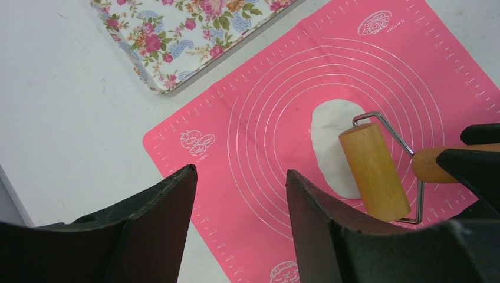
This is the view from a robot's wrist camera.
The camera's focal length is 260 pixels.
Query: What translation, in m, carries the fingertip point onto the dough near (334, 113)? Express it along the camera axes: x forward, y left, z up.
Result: (0.169, -0.112, 0.056)
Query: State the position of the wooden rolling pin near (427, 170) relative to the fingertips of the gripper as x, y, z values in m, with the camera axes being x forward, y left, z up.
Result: (0.038, -0.138, -0.002)
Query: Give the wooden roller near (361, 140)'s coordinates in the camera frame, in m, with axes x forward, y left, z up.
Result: (0.243, -0.108, 0.004)
